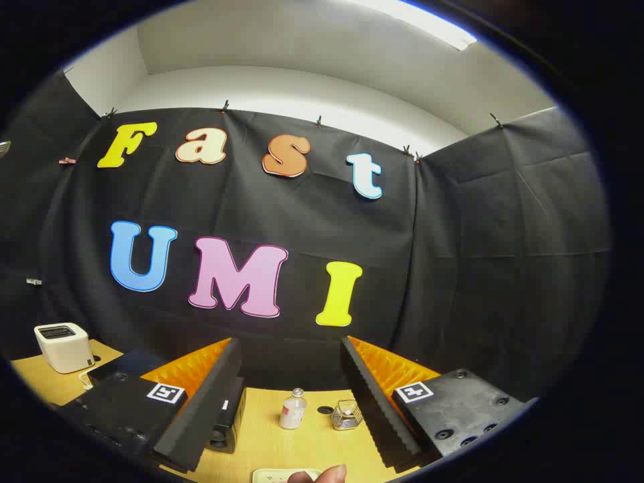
**Range to point (331,363) (centimeters)? Number only.**
75.7

**Range to point (315,233) (centimeters)? Number only.**
78.9

**Range to point (115,180) (centimeters)? Number only.**
54.2

**Range to point (233,302) (centimeters)? Number only.**
66.5

**Range to point (222,202) (centimeters)? Number only.**
69.0

**Range to point (366,204) (centimeters)? Number only.**
88.3

**Find the distance between point (366,204) and point (384,298). (Unit: centimeters) Number only.**
44.8

**distance from point (222,202) to point (115,180) (centimeters)? Number only.**
49.4

